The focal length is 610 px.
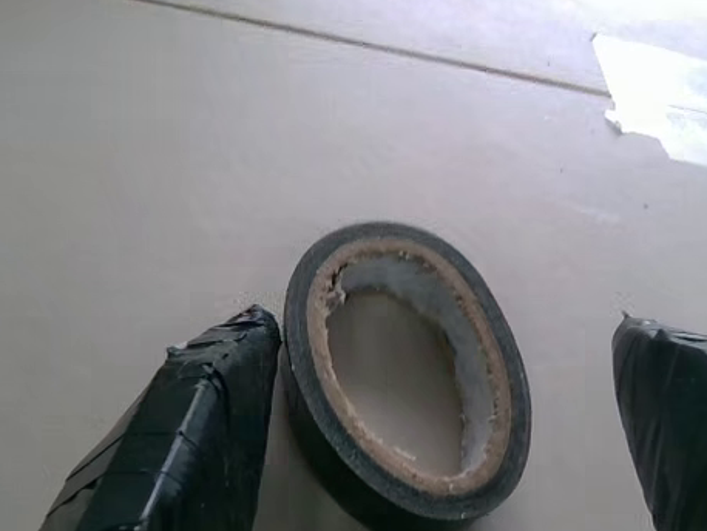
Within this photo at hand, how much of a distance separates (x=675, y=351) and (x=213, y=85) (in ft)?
0.425

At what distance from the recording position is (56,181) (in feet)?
0.439

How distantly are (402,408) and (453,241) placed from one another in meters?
0.049

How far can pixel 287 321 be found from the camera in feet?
0.352

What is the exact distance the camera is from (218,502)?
0.226 feet

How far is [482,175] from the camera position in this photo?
163 millimetres

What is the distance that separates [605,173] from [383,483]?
12.2cm

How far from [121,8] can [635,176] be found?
15.5cm

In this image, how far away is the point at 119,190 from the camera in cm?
13.6

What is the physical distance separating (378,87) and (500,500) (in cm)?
12.0

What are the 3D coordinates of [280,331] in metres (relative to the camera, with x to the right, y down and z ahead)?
(-0.014, 0.013, 0.120)

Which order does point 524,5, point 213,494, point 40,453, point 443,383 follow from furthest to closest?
point 524,5 > point 443,383 > point 40,453 > point 213,494

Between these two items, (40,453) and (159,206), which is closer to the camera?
(40,453)

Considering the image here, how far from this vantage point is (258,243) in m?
0.134

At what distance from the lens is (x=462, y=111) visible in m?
0.178

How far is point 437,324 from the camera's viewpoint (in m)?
0.125

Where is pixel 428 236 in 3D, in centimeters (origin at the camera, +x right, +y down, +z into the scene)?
(1.6, -0.6, 12.6)

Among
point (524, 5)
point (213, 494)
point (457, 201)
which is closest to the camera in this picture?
point (213, 494)

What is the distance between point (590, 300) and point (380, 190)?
5.7 centimetres

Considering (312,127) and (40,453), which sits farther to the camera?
(312,127)

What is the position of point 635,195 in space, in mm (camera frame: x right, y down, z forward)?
(81, -20, 171)

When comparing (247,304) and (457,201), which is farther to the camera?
(457,201)

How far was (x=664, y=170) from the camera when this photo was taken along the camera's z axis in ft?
0.595
